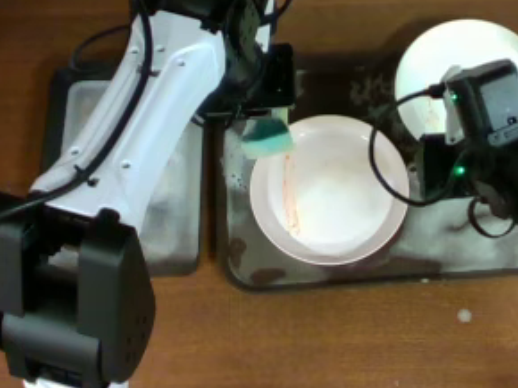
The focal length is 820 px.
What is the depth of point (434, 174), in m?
0.808
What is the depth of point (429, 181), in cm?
80.7
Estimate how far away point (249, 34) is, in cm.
65.0
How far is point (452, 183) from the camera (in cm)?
81.1
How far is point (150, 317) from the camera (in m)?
0.555
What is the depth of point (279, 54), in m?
0.788
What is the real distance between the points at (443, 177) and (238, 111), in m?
0.213
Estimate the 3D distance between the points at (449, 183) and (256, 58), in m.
0.232
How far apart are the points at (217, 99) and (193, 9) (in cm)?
19.5
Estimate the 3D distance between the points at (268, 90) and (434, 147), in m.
0.173
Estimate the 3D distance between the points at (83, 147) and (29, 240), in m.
0.071
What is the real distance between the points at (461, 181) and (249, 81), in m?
0.225
